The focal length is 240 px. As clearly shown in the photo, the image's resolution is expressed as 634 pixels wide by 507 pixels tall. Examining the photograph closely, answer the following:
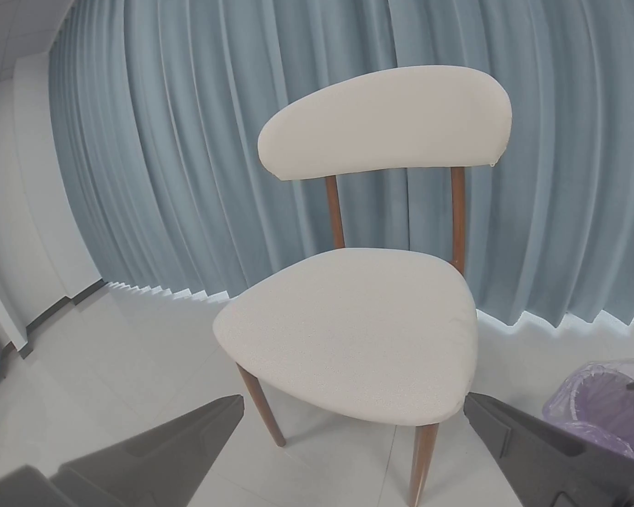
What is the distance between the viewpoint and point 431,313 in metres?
0.288

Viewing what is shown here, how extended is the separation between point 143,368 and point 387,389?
1215 millimetres

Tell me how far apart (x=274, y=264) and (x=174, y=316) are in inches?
29.72

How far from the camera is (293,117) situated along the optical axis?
1.550 ft

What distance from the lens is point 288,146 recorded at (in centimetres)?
48.9

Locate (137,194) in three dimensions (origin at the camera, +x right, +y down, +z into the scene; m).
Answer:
(-1.077, -0.373, 1.255)

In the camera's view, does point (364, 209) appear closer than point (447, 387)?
No

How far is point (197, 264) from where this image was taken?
1.299 metres

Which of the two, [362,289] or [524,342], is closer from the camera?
[362,289]

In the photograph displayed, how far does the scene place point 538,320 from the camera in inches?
26.22

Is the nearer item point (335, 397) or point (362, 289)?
point (335, 397)

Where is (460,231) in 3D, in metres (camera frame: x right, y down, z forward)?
(0.305, -0.053, 0.456)

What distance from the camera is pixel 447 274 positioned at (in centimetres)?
37.3

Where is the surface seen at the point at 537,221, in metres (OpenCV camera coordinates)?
(0.664, -0.120, 0.541)

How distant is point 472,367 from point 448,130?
0.358 meters

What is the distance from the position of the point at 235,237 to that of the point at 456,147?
3.196 ft

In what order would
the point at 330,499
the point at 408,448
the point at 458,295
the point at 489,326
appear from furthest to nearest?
the point at 489,326, the point at 408,448, the point at 330,499, the point at 458,295

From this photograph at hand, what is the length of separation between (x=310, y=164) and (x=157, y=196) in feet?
3.745

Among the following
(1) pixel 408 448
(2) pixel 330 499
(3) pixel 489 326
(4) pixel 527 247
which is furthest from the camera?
(3) pixel 489 326

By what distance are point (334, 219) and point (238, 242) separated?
637mm

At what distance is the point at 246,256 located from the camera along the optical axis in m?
1.152

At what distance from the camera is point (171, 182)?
43.99 inches

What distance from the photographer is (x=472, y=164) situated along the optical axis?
0.341m
